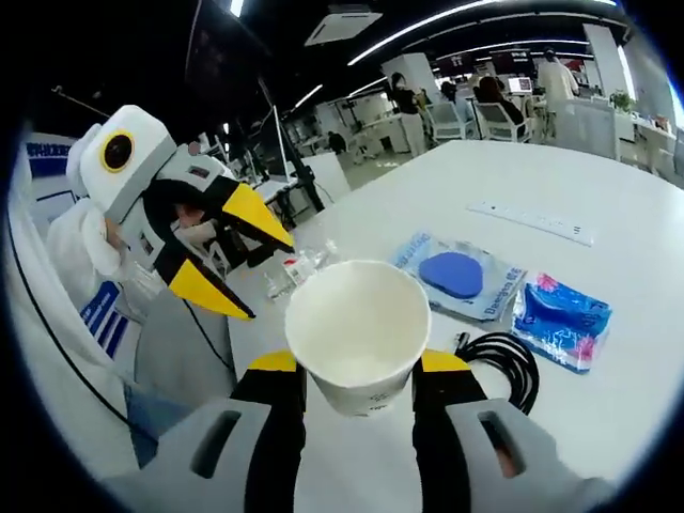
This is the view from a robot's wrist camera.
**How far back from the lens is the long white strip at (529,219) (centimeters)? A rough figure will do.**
34cm.

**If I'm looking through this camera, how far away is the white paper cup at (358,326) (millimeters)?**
81mm.

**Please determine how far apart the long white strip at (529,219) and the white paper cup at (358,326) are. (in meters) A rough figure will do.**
0.44m.

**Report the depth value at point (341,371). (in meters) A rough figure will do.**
0.07m.

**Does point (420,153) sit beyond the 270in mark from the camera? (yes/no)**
No.

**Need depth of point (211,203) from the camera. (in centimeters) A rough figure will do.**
11cm.

